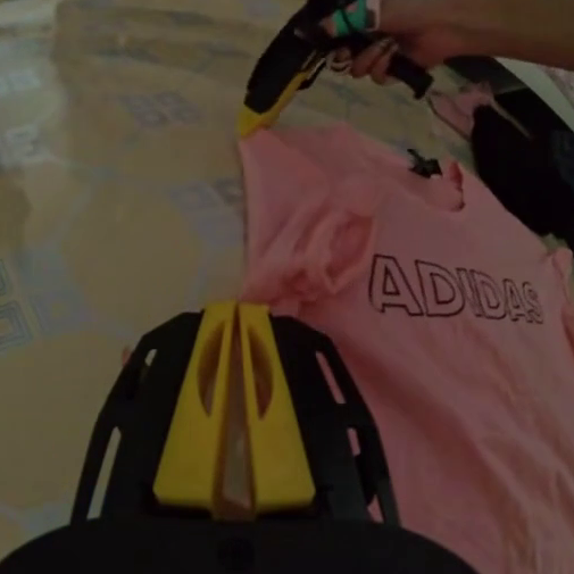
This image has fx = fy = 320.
Please compute the straight-line distance between point (521,444) and point (425,371).
A. 0.079 m
B. 0.162 m
C. 0.056 m
D. 0.114 m
B. 0.162 m
Work out how far point (63,312) is from the camera's viewpoint.
A. 0.188 m
B. 0.099 m
A. 0.188 m
how far point (31,376) from point (264,542)
A. 0.197 m
B. 0.101 m
A. 0.197 m
